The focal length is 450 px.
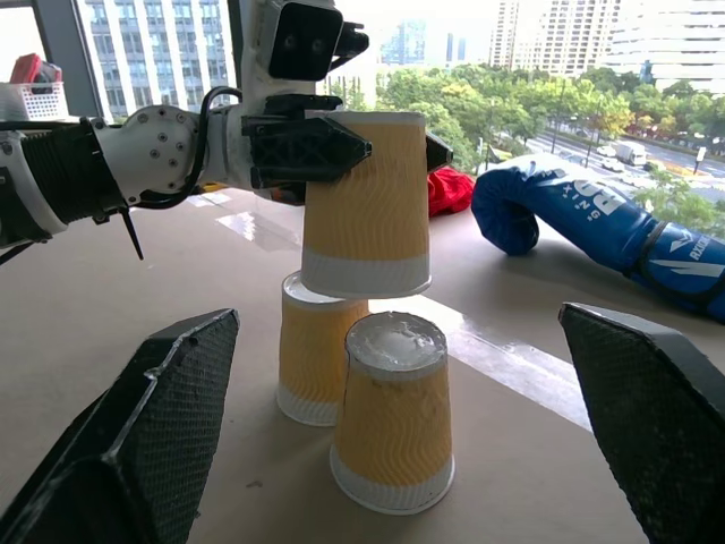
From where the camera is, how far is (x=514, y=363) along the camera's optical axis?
13.05 inches

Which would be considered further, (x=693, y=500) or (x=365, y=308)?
(x=365, y=308)

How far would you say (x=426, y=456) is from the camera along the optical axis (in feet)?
0.70

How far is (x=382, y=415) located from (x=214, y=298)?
0.27 metres

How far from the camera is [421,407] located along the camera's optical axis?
20.6cm

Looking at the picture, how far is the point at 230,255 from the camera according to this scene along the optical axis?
20.96 inches

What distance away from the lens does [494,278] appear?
465 mm

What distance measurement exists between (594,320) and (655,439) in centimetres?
2.4

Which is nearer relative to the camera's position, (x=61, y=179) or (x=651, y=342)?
(x=651, y=342)

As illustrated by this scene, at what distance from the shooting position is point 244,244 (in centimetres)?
56.1

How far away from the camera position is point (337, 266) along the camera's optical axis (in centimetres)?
22.3

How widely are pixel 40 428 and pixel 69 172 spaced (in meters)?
0.17

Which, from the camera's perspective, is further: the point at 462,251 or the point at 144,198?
the point at 462,251

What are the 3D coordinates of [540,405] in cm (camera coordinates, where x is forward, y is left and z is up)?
(29.0, -12.2, -8.6)

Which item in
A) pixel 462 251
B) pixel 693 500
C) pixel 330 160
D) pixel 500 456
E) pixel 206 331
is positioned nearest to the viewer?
pixel 693 500

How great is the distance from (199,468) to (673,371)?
3.04 inches

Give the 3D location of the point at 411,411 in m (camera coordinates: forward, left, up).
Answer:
(0.207, -0.027, -0.064)

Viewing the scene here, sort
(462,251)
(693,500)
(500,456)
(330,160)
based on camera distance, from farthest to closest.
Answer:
(462,251) → (500,456) → (330,160) → (693,500)

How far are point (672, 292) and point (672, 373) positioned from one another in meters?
0.40

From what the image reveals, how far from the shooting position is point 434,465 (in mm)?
218

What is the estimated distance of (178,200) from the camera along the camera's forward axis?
30.3 cm

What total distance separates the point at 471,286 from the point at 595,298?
11.2cm

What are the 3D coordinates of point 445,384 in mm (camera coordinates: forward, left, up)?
(216, -45, -54)
